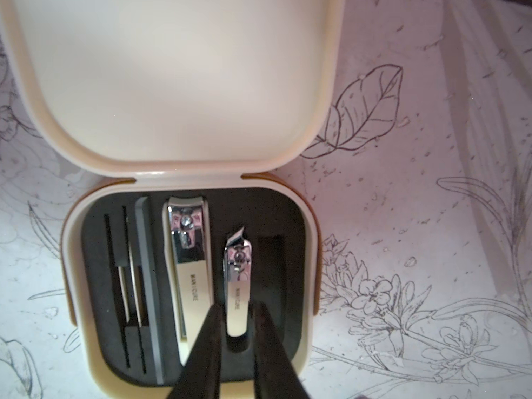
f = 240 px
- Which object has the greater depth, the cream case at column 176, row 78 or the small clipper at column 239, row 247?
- the small clipper
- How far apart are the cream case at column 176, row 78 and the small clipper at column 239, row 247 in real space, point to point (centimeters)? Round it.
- about 7 cm
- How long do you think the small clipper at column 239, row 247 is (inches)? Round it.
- about 2 in
